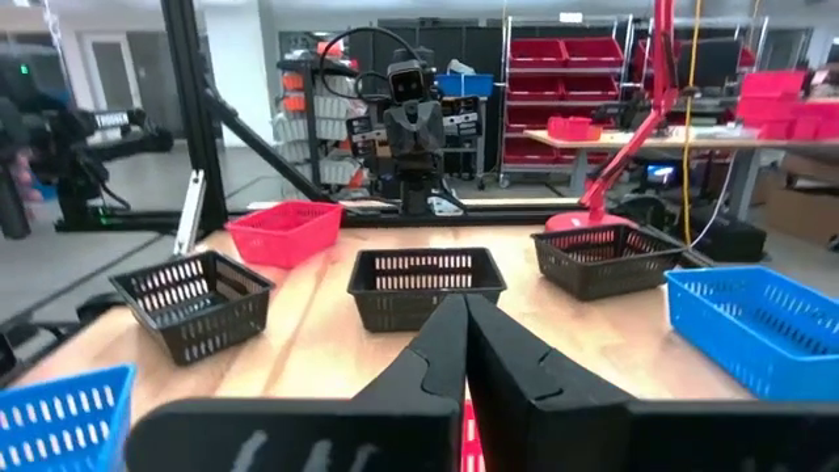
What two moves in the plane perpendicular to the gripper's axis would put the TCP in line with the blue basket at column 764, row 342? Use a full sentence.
Aligning the claw with the blue basket at column 764, row 342 in the tool frame takes 244 mm right and 125 mm down.
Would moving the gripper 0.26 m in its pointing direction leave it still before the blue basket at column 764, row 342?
Nope
